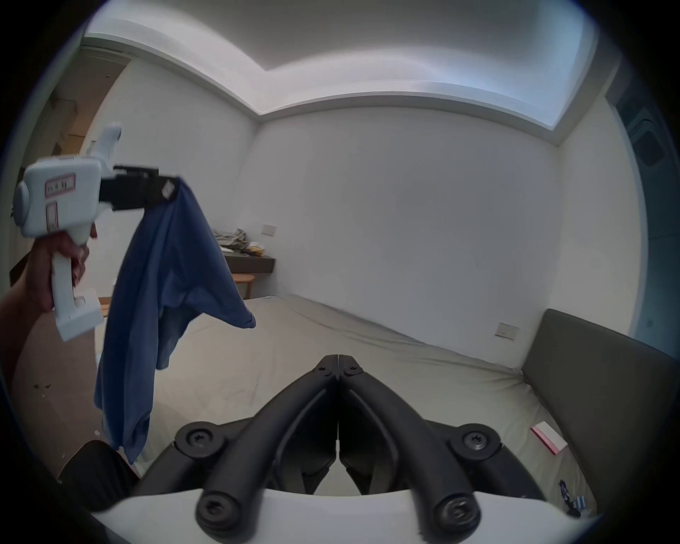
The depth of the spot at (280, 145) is 1.9 m.
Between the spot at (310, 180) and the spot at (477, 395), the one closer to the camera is the spot at (477, 395).
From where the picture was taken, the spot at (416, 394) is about 0.7 m away.
